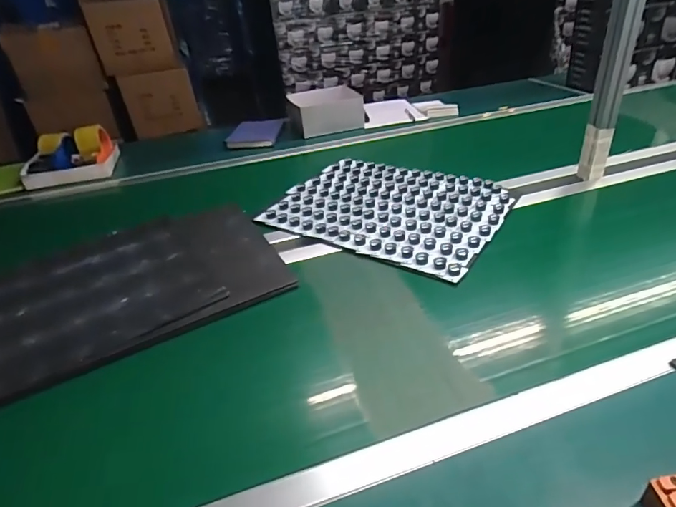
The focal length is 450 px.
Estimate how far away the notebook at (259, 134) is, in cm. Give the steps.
Edge pixels: (225, 144), (285, 119)
Real size ≈ 20.4 cm
Size in the image = √((285 - 225)² + (144 - 119)²) = 65 px
Distance from the camera = focal length × real size / size in the image = 450 × 20.4 / 65 = 141.2 cm
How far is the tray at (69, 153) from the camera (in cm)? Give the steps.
Edge pixels: (20, 171), (119, 153)
Real size ≈ 27.3 cm
Size in the image = √((119 - 20)² + (171 - 153)²) = 101 px
Distance from the camera = focal length × real size / size in the image = 450 × 27.3 / 101 = 121.6 cm
